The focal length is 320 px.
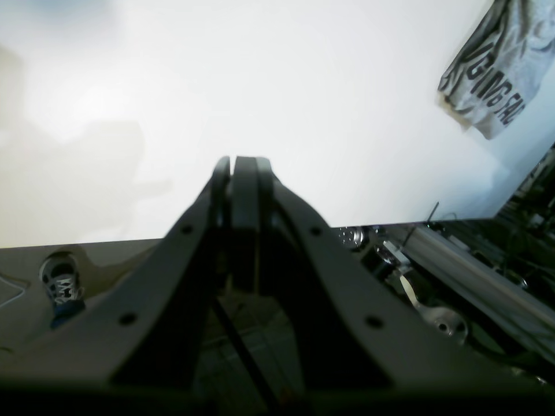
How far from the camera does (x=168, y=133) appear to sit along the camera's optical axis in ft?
0.74

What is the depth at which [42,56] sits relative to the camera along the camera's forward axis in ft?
0.51

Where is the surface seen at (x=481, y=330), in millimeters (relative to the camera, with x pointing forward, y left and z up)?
(599, -364, -221)

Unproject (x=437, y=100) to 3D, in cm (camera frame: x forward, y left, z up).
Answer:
(45.2, -21.7, 14.6)

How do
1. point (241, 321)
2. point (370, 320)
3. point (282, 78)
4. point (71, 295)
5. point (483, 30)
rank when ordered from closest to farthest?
point (370, 320), point (282, 78), point (483, 30), point (71, 295), point (241, 321)

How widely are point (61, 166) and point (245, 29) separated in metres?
0.15

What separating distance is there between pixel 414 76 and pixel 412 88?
0.02m

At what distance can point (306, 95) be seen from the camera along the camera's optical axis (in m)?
0.29

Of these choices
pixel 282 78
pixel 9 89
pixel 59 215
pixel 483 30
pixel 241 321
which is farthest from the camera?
pixel 241 321

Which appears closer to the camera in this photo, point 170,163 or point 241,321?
point 170,163

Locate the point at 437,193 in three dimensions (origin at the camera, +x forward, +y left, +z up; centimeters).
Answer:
(66.6, -31.9, 3.0)

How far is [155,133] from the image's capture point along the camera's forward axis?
219 mm

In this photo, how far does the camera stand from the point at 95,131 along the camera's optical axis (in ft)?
0.63

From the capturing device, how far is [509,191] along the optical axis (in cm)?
111.1

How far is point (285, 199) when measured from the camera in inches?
3.72

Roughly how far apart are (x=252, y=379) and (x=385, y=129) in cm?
207.5

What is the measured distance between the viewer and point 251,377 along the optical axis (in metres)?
2.07

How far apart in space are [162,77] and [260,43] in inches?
3.12

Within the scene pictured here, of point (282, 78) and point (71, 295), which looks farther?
point (71, 295)

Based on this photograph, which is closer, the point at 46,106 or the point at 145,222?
the point at 46,106

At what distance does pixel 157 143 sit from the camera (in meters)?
0.22

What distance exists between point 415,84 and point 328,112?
14.4cm

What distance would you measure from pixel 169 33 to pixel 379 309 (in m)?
0.20
